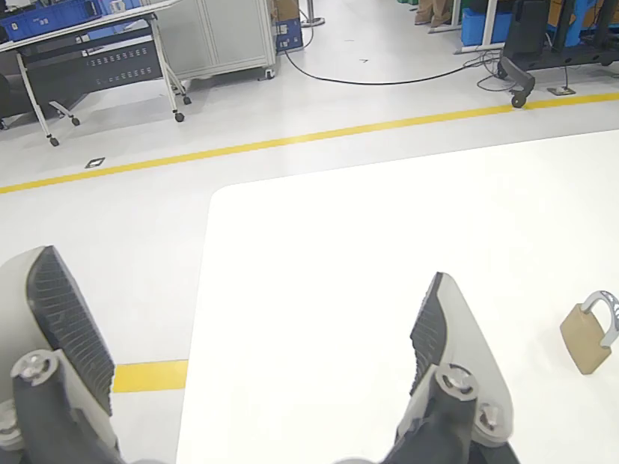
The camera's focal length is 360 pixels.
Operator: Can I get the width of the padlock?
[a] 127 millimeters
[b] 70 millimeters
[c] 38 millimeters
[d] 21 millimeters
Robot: [c]
